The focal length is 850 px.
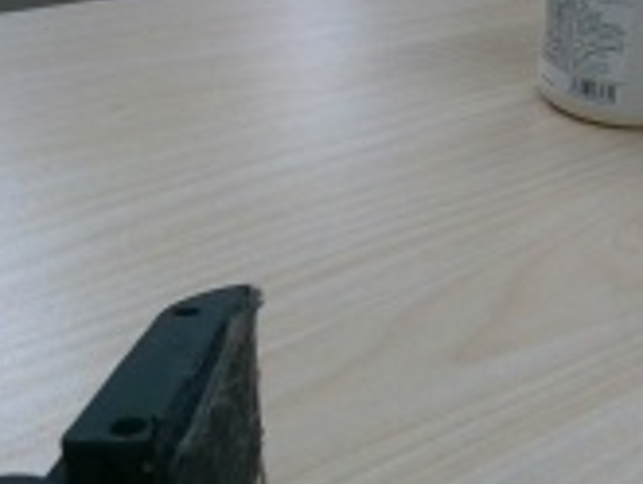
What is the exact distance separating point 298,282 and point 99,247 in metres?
0.061

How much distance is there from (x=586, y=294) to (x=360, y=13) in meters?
0.267

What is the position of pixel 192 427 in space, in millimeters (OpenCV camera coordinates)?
(-11, 17, 77)

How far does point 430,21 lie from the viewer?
43.6 centimetres

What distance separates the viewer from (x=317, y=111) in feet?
1.104

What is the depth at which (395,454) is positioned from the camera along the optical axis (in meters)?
0.177

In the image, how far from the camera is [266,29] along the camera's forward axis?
42.8cm

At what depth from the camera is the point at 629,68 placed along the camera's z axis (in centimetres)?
30.2

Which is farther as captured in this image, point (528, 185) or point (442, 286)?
point (528, 185)

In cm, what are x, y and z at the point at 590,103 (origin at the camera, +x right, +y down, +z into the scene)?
(10.2, -5.3, 31.5)

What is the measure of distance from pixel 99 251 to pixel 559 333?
131mm

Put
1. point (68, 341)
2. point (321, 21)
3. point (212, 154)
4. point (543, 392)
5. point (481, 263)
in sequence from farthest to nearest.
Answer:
point (321, 21) > point (212, 154) > point (481, 263) > point (68, 341) > point (543, 392)

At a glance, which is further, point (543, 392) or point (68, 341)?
point (68, 341)

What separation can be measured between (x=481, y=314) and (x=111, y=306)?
96 mm

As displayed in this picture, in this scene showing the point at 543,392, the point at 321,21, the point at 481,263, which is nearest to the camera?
the point at 543,392

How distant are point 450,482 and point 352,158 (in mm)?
153

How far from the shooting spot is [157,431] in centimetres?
7.1

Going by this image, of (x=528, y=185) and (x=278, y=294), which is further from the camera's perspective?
(x=528, y=185)

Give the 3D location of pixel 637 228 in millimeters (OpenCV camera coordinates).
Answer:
(98, -4, 255)

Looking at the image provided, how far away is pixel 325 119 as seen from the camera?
33.1 cm

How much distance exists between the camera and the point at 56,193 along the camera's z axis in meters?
0.282

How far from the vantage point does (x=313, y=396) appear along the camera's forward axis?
194 mm
